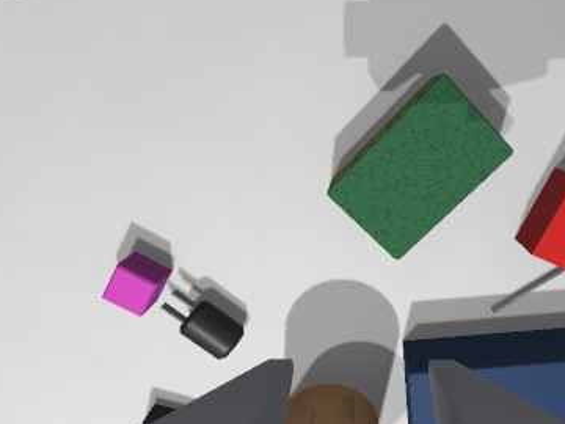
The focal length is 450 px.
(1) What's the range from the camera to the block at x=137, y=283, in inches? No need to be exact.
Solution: About 12 in.
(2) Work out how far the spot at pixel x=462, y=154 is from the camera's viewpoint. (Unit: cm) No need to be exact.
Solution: About 24 cm.
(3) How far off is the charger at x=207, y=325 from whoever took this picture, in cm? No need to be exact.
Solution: About 30 cm.
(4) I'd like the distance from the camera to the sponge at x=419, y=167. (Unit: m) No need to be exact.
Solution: About 0.24 m.
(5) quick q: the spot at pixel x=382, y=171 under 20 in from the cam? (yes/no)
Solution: Yes.
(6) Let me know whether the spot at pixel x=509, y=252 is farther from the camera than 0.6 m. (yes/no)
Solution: No.
